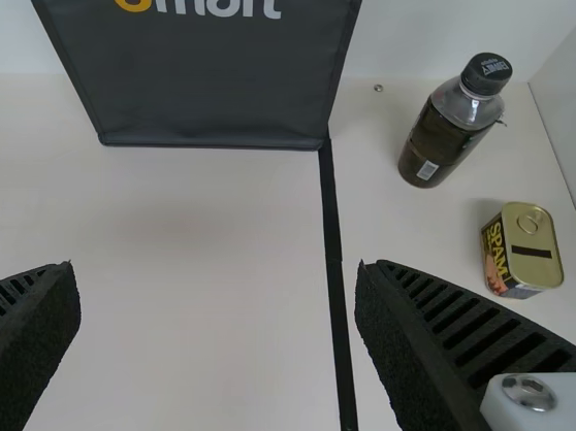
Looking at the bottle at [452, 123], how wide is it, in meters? 0.072 meters
